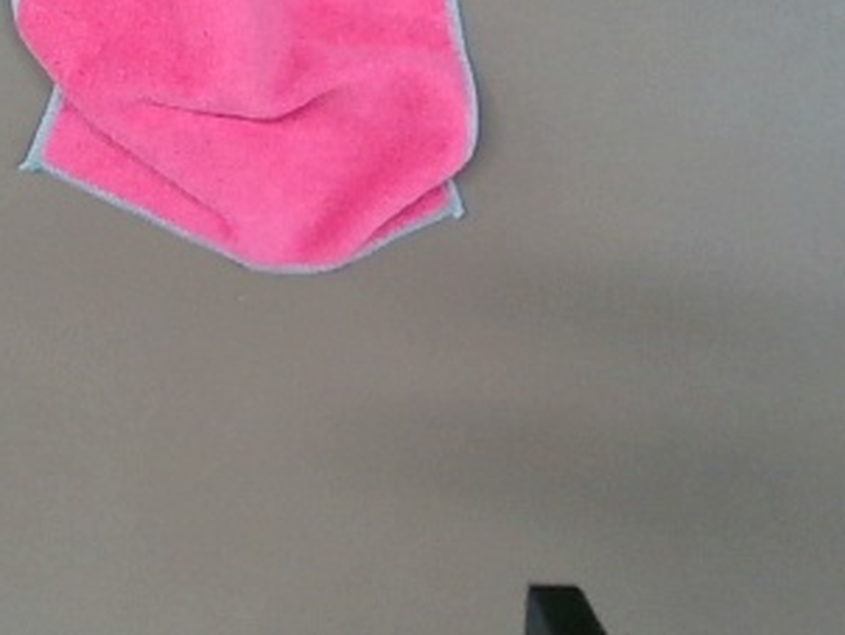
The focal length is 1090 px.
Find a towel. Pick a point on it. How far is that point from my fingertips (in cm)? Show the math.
Where the fingertips would meet: at (218, 605), depth ≈ 16.4 cm
Towel: at (261, 68), depth ≈ 51.3 cm
Ahead = object depth - fingertip depth = 51.3 - 16.4 = 34.9 cm
Right of the fingertips ≈ -0.3 cm
Down from the fingertips ≈ -12.7 cm
Straight-line distance = √(ahead² + right² + down²) = √(34.9² + (-0.3)² + (-12.7)²) = 37.1 cm
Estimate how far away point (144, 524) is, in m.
0.58
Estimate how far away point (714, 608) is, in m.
0.59
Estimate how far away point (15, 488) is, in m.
0.58
